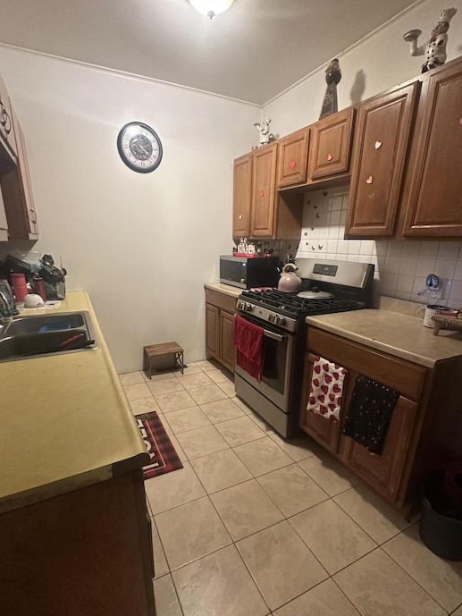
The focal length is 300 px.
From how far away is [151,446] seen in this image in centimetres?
194

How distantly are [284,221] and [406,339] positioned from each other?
1.58m

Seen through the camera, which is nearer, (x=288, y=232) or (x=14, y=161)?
(x=14, y=161)

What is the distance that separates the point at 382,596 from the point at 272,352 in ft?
4.32

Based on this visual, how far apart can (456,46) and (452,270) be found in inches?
46.1

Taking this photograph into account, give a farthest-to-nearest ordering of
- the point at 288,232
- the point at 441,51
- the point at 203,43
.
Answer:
the point at 288,232 → the point at 203,43 → the point at 441,51

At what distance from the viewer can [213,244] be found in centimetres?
324

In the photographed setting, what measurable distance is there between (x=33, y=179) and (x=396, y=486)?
10.5ft

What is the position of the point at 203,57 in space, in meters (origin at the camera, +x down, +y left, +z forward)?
(-1.84, 0.21, 2.39)

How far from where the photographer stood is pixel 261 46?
227 centimetres

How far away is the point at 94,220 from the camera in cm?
266

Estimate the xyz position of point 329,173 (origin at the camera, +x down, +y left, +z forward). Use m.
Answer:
(-0.89, -0.67, 2.13)

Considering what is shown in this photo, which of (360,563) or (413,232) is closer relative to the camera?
(360,563)

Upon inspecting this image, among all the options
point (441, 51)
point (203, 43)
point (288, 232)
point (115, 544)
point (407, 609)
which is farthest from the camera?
point (288, 232)

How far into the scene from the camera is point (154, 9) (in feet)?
6.22

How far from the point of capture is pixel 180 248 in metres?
3.08

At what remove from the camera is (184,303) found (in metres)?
3.20

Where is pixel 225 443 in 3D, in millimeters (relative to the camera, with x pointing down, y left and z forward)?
(962, 39, 2008)

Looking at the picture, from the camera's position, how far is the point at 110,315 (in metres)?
2.87

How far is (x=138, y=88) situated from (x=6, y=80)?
0.95 metres

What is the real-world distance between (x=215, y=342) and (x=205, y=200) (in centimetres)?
146

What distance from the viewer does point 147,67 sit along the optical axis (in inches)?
99.3

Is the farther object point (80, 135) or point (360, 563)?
point (80, 135)
